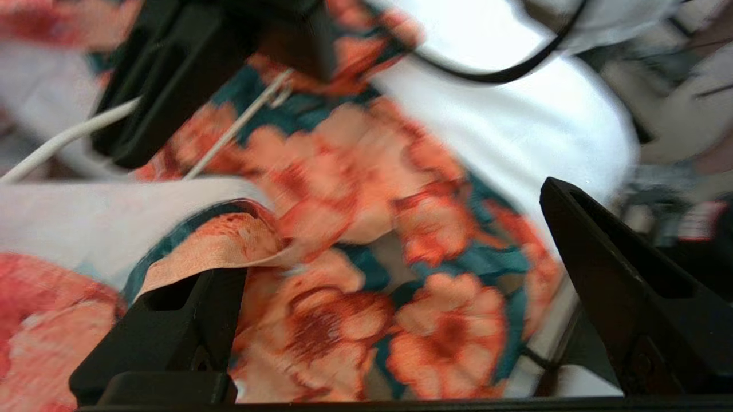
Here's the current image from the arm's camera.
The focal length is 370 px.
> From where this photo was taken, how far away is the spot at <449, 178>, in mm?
Roughly 324 mm.
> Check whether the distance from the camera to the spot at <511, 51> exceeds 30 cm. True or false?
True.
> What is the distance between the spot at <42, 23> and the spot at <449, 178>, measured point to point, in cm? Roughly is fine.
Roughly 33 cm.
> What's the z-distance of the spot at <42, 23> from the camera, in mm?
Roughly 261 mm.
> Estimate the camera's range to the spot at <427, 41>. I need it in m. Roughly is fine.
Roughly 0.36 m.
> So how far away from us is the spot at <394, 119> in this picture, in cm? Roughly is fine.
Roughly 32 cm.
